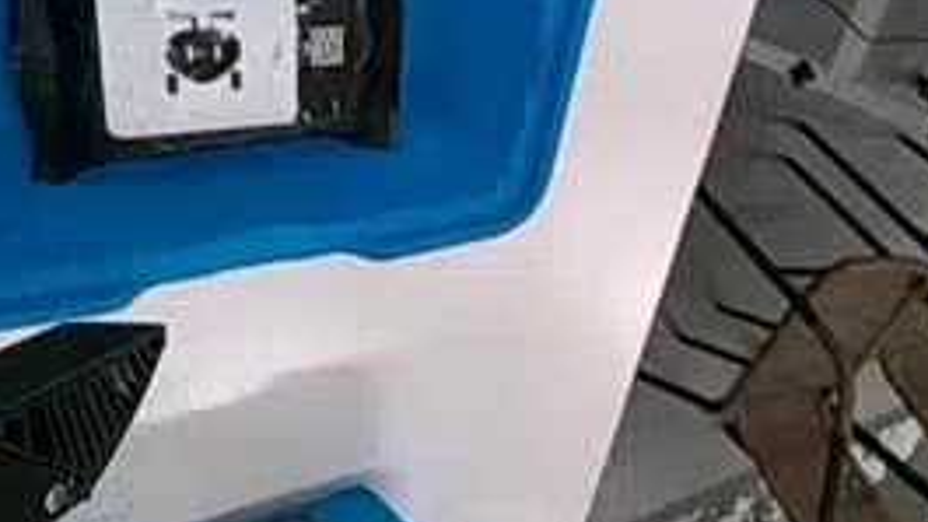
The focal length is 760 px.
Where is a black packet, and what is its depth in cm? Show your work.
Location: (194, 47)
Edges: (18, 67), (401, 29)
Size in pixels = sqrt((401 - 18)^2 + (67 - 29)^2) = 385 px
Physical size: about 13.4 cm
Depth = focal length * physical size / size in pixels = 760 * 13.4 / 385 = 26.5 cm
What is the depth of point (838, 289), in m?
1.39
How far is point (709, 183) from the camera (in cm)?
179.1
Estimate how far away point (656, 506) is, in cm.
249.9
